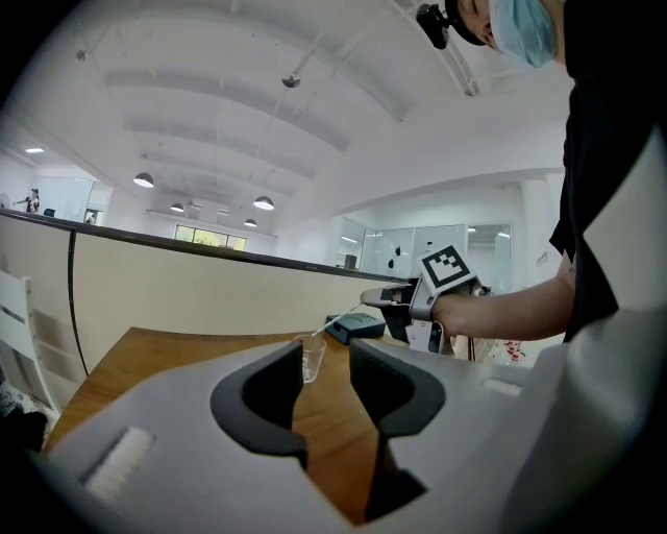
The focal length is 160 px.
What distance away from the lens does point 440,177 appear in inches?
59.83

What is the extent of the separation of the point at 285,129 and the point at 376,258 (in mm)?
4010

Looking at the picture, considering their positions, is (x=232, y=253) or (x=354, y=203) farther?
(x=354, y=203)

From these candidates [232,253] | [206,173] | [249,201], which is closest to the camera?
[232,253]

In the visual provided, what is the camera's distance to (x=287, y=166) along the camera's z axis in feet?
12.47

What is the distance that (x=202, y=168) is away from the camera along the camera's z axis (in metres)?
3.48

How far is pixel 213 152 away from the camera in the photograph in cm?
303.0

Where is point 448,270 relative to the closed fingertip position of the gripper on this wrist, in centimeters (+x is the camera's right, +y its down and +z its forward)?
(14.9, -4.6, 7.2)

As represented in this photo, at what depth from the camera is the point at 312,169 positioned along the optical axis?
13.076 feet

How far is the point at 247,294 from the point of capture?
49.7cm

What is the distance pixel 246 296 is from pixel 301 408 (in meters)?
0.38

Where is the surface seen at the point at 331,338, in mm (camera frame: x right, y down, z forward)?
(4, 296, 599)

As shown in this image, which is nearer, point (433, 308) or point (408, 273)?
point (433, 308)

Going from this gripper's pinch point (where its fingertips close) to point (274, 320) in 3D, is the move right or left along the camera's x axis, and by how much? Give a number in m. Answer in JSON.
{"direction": "left", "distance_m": 0.219}

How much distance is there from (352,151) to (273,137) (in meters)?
1.80

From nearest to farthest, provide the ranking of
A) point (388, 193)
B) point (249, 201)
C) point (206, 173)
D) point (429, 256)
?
point (429, 256) < point (388, 193) < point (206, 173) < point (249, 201)

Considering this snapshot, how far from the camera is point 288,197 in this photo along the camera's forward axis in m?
5.24

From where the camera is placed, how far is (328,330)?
646 millimetres

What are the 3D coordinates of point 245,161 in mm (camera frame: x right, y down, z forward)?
(-2308, -2813, 3497)

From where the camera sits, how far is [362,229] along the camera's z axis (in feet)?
15.45

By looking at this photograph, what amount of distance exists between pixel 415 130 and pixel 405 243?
2637 millimetres

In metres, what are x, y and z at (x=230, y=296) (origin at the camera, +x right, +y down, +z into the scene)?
(-0.330, 0.105, 0.465)

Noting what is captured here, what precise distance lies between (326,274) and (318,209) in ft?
11.50

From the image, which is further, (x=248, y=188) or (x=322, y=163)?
(x=248, y=188)

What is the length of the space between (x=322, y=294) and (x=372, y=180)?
247.8 cm

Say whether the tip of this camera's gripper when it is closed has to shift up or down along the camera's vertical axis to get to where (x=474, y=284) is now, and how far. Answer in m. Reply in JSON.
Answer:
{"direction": "up", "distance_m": 0.026}

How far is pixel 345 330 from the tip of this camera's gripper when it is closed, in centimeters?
50.0
